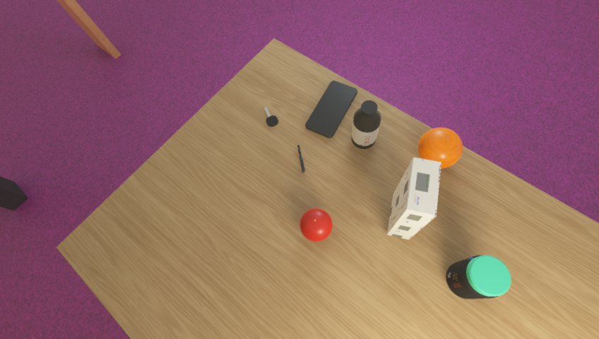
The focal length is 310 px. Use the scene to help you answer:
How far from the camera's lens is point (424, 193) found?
0.446 meters

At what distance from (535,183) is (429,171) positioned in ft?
3.797

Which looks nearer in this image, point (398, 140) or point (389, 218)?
point (389, 218)

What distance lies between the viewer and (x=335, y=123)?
69.5 centimetres

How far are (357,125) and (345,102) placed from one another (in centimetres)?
13.0

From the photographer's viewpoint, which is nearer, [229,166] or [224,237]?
[224,237]

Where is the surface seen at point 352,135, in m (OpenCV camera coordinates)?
(0.112, -0.070, 0.657)

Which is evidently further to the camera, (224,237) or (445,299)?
(224,237)

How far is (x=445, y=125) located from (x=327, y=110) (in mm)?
960

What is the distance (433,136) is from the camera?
0.592m

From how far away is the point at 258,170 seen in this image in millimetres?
676

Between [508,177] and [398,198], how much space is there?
0.833 feet

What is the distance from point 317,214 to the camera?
56.9 cm

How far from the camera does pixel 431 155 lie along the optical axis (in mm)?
590

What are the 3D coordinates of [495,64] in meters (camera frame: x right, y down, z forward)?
(0.970, -0.519, 1.552)

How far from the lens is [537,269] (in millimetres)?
548

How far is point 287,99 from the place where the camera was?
74.3cm

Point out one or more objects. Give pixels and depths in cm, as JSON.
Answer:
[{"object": "bottle", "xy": [366, 125], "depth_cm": 59.2}, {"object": "box", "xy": [414, 198], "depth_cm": 44.4}, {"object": "jar", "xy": [478, 277], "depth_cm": 45.7}, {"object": "key", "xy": [271, 119], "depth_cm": 72.1}]
